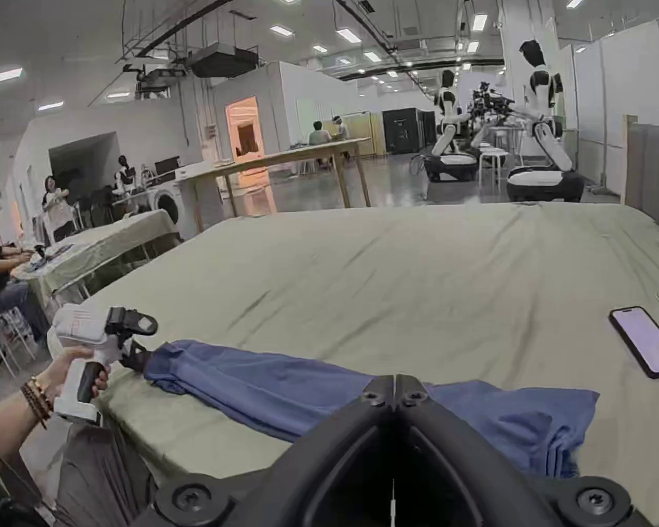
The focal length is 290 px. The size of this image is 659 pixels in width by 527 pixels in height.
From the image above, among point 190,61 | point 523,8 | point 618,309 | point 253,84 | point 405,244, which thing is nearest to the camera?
point 618,309

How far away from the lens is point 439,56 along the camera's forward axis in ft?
22.09

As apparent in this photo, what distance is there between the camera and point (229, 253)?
105.9 centimetres

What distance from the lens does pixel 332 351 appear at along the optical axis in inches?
18.20

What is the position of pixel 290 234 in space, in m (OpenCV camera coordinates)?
(-0.149, -0.108, 1.110)

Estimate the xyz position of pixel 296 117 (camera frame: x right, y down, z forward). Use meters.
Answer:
(-1.003, -3.763, 7.101)

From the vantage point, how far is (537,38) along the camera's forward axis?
3403mm

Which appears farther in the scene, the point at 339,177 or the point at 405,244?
the point at 339,177

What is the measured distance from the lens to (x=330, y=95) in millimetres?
7953

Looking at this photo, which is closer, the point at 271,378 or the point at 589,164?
the point at 271,378

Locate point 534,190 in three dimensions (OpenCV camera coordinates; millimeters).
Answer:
(1680, -613, 1972)

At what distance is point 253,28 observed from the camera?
6.83 meters

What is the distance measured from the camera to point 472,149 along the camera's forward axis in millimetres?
4029

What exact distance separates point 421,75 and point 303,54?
3.62 meters

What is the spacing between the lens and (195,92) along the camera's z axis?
22.390 feet

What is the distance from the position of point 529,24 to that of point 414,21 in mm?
4227

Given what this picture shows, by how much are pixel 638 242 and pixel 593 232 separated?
0.473ft

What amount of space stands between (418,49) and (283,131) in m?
4.68

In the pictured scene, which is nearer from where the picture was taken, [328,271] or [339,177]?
[328,271]

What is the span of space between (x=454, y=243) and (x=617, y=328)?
0.49m

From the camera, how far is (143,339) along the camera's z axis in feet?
1.96

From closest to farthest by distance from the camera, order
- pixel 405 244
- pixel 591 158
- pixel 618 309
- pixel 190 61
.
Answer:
pixel 618 309
pixel 405 244
pixel 591 158
pixel 190 61

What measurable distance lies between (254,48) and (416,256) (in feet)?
27.67
